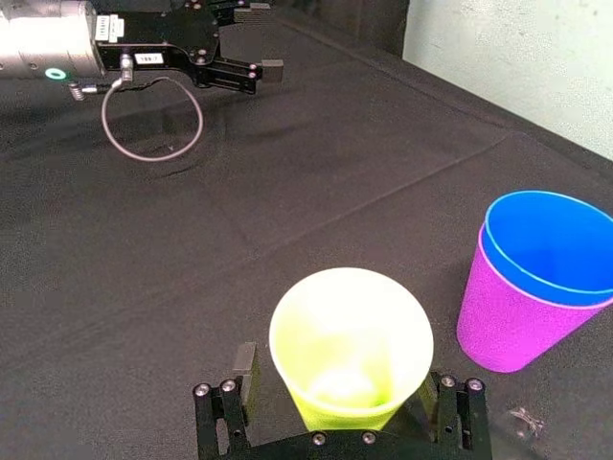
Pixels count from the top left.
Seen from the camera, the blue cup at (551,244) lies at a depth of 20 centimetres.
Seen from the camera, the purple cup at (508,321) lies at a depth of 18 centimetres.
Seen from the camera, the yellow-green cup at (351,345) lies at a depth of 19 centimetres.
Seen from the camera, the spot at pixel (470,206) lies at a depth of 32 centimetres.
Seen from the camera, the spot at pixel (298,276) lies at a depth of 27 centimetres.
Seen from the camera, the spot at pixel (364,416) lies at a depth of 14 centimetres.
